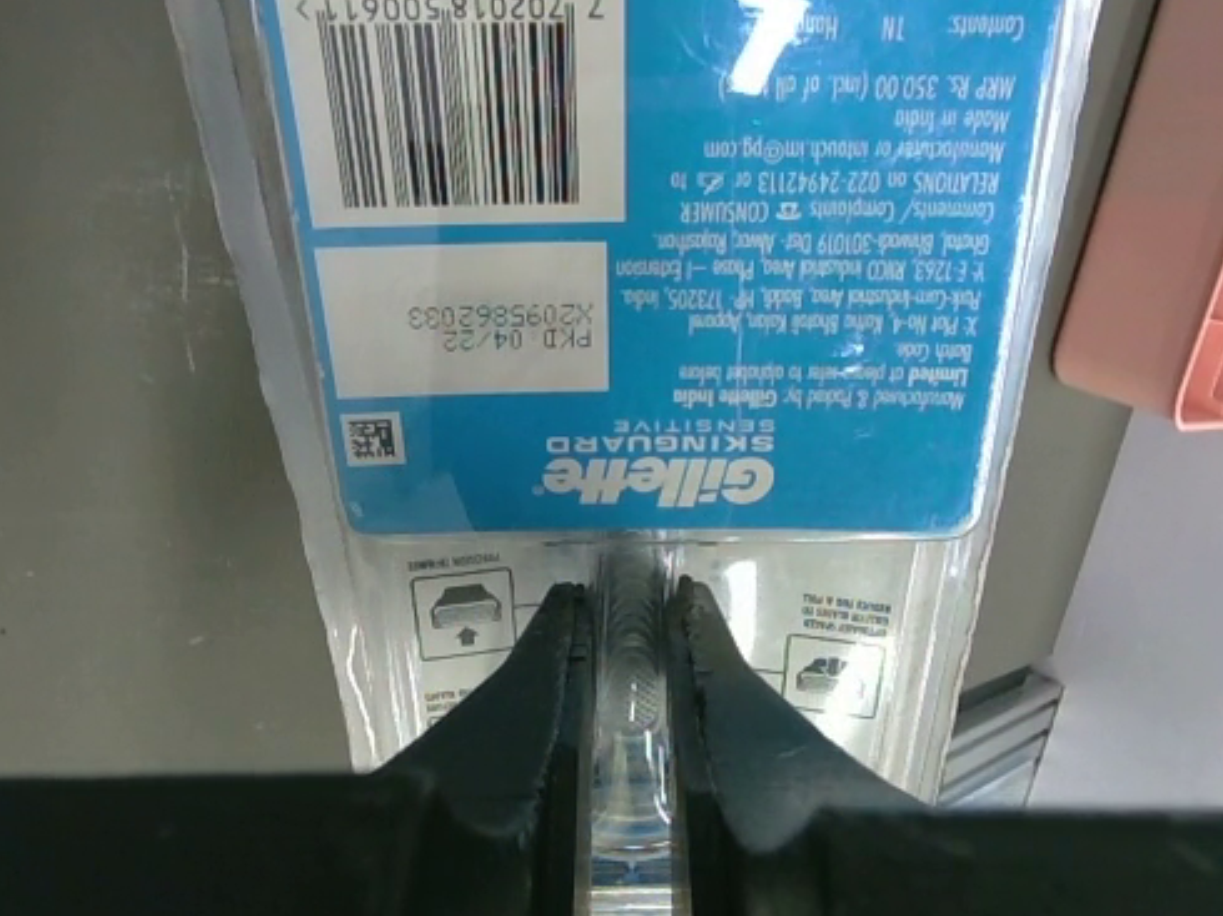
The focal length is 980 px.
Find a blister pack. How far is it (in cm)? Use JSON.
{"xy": [652, 205], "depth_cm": 10.3}
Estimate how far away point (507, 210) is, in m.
0.103
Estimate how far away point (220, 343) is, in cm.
26.0
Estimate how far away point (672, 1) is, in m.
0.093
